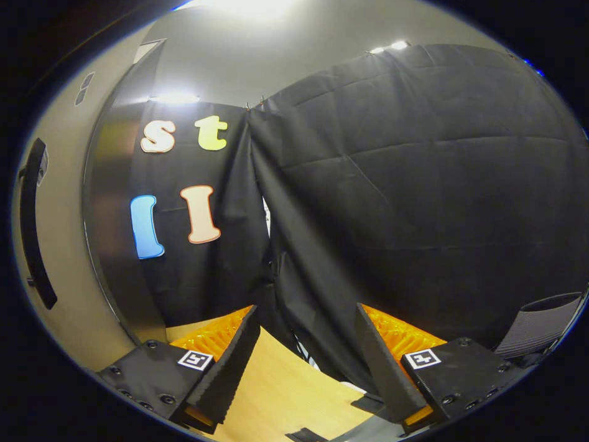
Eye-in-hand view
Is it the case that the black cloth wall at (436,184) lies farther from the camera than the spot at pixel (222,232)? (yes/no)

No.

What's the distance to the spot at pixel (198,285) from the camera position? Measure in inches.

32.9

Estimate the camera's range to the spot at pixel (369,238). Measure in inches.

24.8

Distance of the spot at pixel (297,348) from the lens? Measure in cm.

97.9

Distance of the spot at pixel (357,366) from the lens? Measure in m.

0.614

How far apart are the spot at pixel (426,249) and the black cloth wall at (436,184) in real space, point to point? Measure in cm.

22.5

